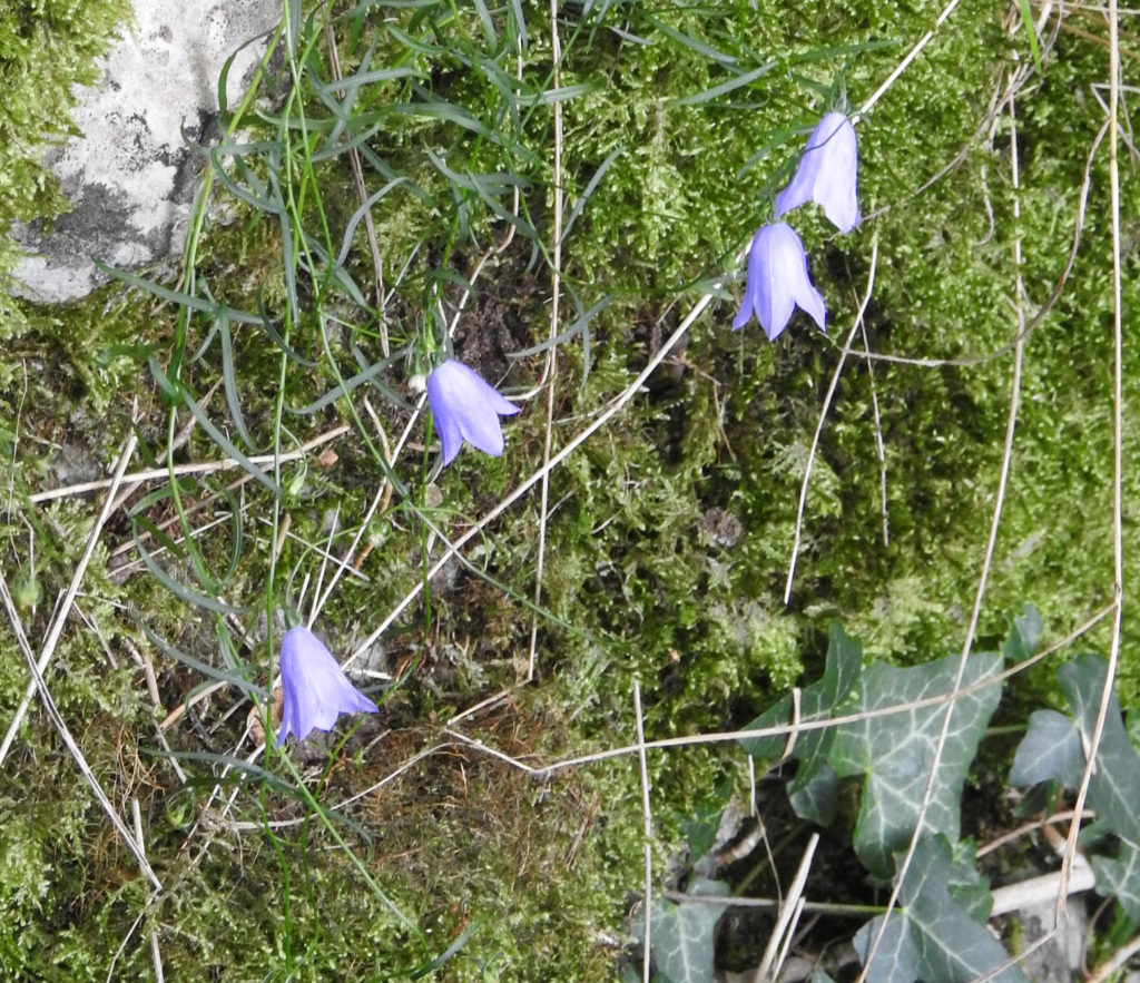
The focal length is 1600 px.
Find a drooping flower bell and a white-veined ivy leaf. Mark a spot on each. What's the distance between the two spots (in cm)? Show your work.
Drooping flower bell: at (827, 174), depth ≈ 25.5 cm
White-veined ivy leaf: at (911, 752), depth ≈ 30.4 cm
Difference in the image plane ≈ 10.3 cm
Depth difference = 30.4 - 25.5 = 4.9 cm
Straight-line distance = sqrt(difference in the image plane^2 + depth difference^2) = sqrt(10.3^2 + 4.9^2) = 11.4 cm
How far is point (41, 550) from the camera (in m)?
0.266
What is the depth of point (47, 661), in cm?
26.8
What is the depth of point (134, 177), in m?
0.256
